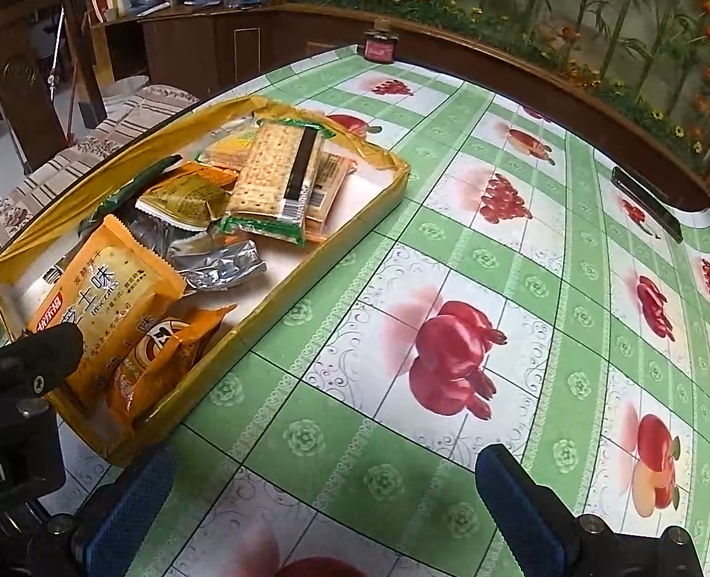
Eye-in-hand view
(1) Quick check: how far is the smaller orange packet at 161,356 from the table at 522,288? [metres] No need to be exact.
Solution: Somewhere around 0.26 m.
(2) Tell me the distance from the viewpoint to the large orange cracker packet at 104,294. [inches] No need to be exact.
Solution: It's about 7 in away.
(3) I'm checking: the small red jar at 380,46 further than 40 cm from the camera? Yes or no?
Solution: Yes
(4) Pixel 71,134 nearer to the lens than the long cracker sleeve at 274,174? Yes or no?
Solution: No
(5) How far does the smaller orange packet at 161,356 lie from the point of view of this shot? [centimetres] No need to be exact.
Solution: Roughly 15 cm.
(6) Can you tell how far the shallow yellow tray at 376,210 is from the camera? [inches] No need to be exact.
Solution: Its depth is about 10 in.
